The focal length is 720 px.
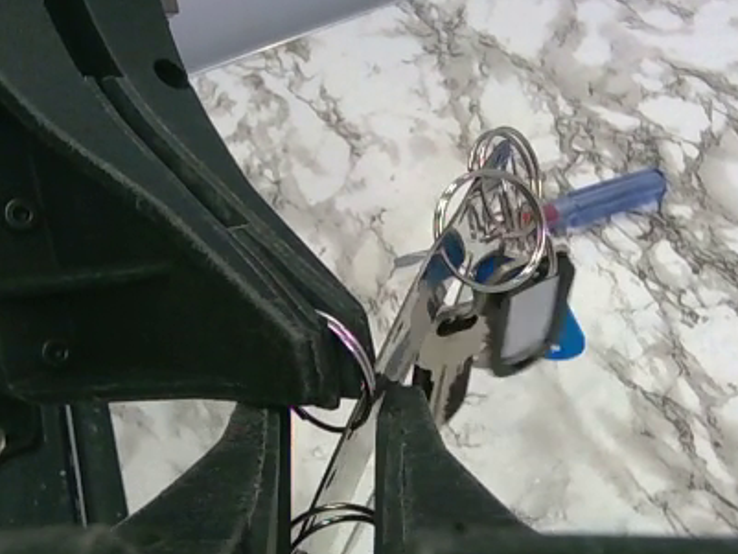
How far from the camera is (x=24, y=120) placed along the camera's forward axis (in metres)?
0.13

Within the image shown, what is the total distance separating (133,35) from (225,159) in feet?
0.12

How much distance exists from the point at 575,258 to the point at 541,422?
123 mm

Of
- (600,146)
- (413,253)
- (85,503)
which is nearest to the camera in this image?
(85,503)

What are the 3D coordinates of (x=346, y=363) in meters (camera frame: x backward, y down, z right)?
(-0.126, 0.015, -0.004)

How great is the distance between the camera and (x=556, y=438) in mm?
399

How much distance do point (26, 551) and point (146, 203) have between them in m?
0.10

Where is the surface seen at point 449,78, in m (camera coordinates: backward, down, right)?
(-0.613, -0.167, 0.068)

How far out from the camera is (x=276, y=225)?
0.14m

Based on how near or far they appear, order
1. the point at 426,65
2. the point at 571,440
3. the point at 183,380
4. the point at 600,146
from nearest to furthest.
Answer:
the point at 183,380
the point at 571,440
the point at 600,146
the point at 426,65

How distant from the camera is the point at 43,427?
458mm

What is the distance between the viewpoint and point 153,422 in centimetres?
44.8

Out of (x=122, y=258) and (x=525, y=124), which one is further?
(x=525, y=124)

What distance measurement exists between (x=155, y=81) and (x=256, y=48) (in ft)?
2.01

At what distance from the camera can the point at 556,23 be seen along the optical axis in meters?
0.64

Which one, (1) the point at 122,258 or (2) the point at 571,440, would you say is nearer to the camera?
(1) the point at 122,258

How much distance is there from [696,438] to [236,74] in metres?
0.49

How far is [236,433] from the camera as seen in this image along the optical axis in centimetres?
10.9

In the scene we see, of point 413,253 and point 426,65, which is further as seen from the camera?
point 426,65

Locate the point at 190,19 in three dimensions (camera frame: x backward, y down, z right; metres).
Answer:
(-0.697, -0.244, -0.169)

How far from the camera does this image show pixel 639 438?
15.41 inches

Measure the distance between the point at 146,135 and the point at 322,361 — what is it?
0.196 ft

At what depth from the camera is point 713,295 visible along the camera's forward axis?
1.447ft
